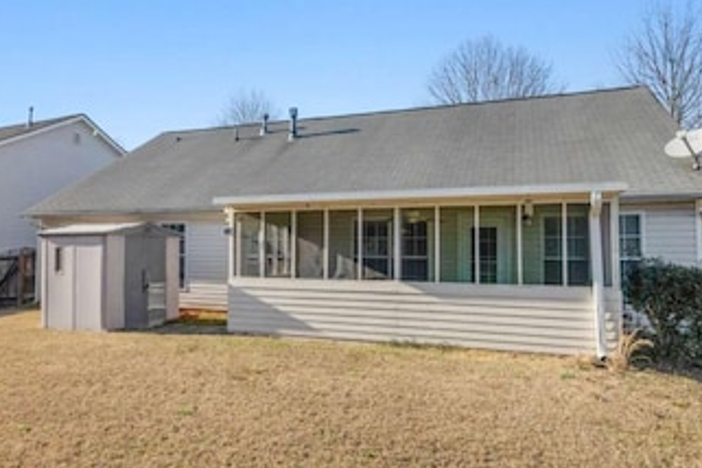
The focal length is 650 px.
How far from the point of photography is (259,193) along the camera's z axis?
39.0 feet

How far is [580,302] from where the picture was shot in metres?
10.3

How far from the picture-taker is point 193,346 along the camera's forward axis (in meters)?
10.2

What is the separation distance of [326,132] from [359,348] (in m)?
8.06

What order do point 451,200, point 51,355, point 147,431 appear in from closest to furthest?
point 147,431 → point 51,355 → point 451,200

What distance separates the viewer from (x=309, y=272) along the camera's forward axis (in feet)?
38.7

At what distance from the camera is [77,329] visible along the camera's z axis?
11663 millimetres

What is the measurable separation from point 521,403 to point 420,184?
5391mm

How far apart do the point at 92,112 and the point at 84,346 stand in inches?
610

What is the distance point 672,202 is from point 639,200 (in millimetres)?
583

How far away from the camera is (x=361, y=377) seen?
8.24 metres

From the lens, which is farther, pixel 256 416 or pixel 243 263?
pixel 243 263

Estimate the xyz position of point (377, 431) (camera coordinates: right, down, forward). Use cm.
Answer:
(19, 174, 597)

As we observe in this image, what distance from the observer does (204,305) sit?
49.8 feet

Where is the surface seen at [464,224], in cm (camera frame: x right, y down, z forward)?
(182, -19, 1109)

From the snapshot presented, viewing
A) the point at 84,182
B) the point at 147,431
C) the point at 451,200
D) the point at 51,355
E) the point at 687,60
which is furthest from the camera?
the point at 687,60

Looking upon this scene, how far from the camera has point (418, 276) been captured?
11.3 meters

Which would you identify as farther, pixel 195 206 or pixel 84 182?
pixel 84 182

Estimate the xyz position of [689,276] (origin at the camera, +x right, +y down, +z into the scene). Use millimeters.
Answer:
(4776, 572, 10079)

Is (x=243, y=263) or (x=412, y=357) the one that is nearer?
(x=412, y=357)

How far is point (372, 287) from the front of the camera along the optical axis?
11282 mm

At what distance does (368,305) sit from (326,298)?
741 millimetres

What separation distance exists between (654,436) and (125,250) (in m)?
9.15
